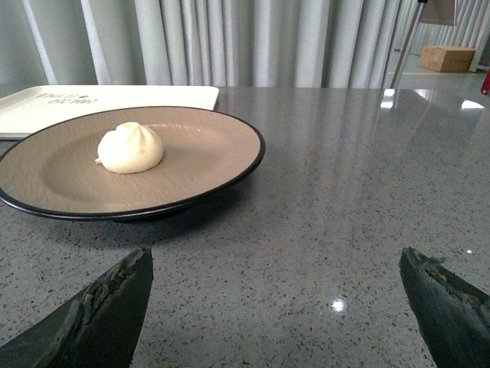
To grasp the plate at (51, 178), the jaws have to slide left.
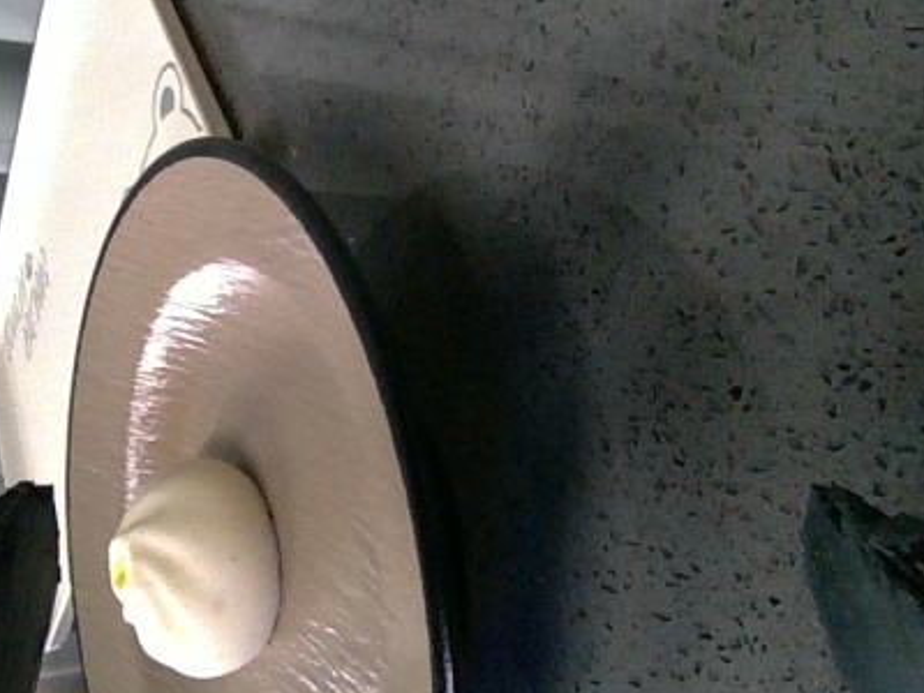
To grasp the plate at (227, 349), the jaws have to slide left.
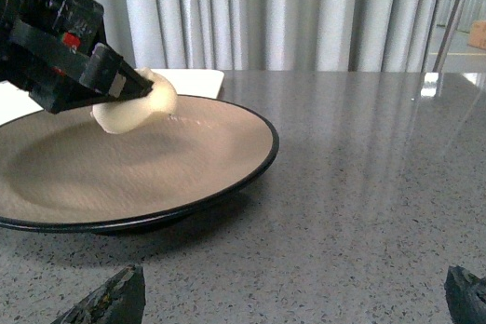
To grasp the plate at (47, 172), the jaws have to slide left.
